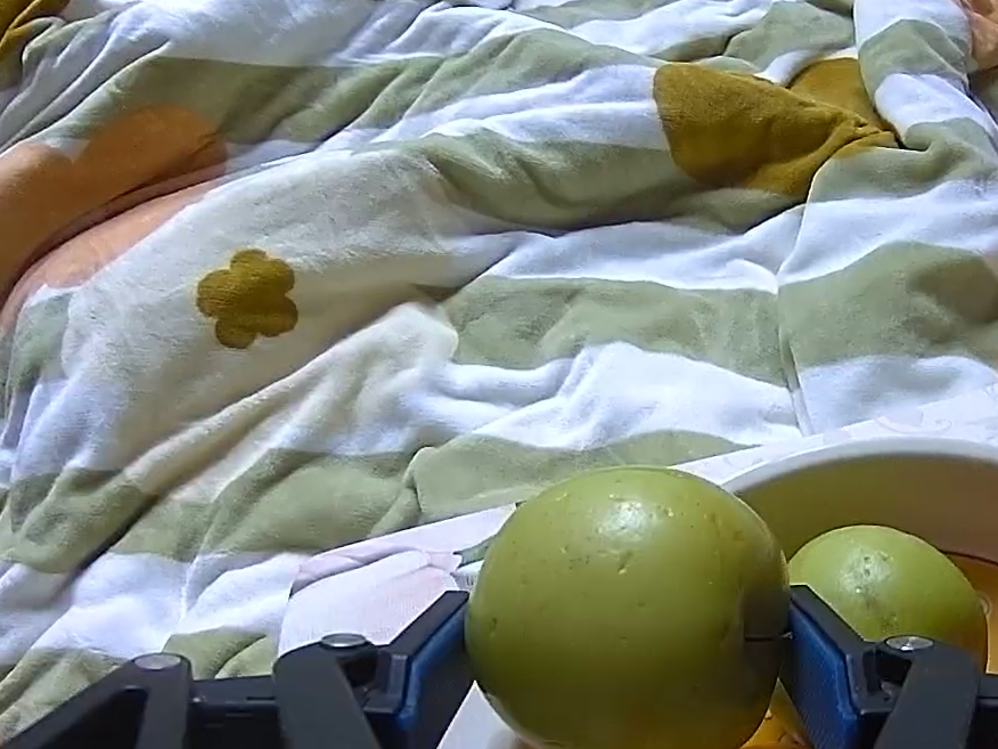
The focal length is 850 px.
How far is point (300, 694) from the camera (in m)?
0.089
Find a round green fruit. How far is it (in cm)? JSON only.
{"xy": [629, 603], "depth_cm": 11.5}
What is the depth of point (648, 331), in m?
0.487
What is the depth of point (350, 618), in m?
0.217
